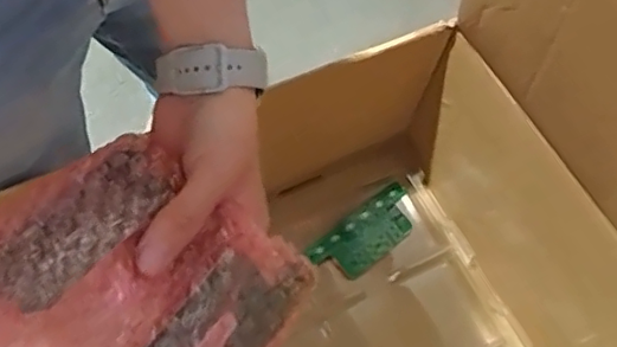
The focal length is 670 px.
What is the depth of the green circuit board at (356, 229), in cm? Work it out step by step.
Endpoints: (313, 264), (406, 191)
Real size ~ 12.9 cm
Size in pixels = sqrt((406 - 313)**2 + (264 - 191)**2) = 118 px
Distance from the camera = focal length * real size / size in pixels = 670 * 12.9 / 118 = 73.2 cm
